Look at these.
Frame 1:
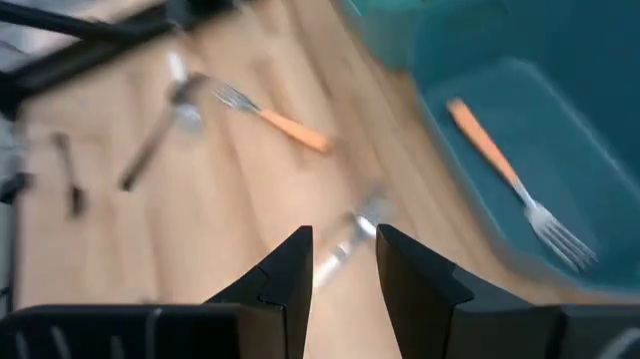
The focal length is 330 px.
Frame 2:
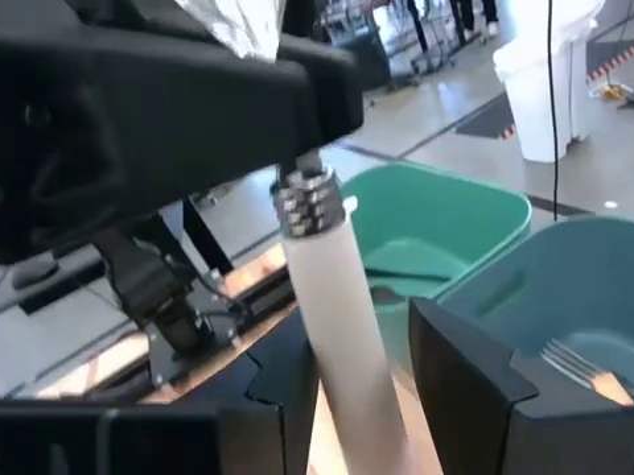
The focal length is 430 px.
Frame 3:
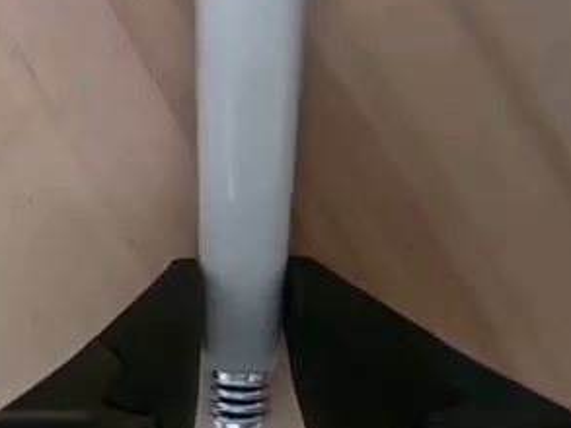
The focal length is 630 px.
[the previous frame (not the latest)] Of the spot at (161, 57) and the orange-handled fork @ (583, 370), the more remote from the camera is the orange-handled fork @ (583, 370).
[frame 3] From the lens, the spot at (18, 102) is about ten centimetres away.
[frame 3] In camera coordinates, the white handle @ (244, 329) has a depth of ten centimetres.
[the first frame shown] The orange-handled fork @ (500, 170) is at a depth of thirty-four centimetres.
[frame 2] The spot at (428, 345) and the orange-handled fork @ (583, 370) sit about thirty-four centimetres from each other.
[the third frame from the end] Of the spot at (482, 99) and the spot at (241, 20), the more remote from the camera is the spot at (241, 20).
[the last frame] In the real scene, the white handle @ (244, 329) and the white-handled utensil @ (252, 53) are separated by four centimetres, point to point.
